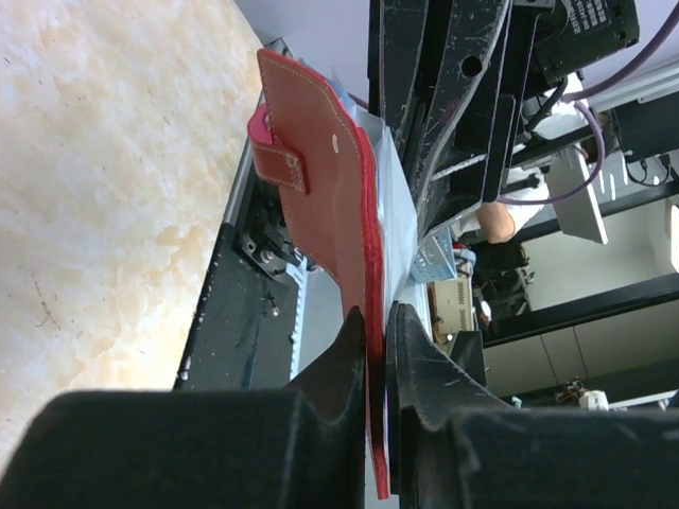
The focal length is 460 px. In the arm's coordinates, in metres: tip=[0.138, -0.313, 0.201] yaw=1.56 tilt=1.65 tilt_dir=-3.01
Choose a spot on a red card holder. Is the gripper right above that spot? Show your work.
Red card holder: pixel (313, 156)
Where the gripper would land: (7, 443)
Gap right in the image: about -0.049 m, ignoring height (the point only appears right of the landing spot because of the viewpoint)
Gap up in the image: about 0.024 m
Image right, in the arm's axes = (cos(yaw), sin(yaw)) = (cos(1.56), sin(1.56)) = (0.011, 1.000)
Image up, in the arm's axes = (-sin(yaw), cos(yaw)) = (-1.000, 0.011)
Move = gap right * image right + gap up * image up = -0.049 * (0.011, 1.000) + 0.024 * (-1.000, 0.011) = (-0.025, -0.049) m
New position = tip + move = (0.138, -0.313) + (-0.025, -0.049) = (0.113, -0.362) m
Distance to move = sqrt((-0.025)^2 + (-0.049)^2) = 0.055 m
Lined up (within 0.02 m)? 0.055 >= 0.02, so no
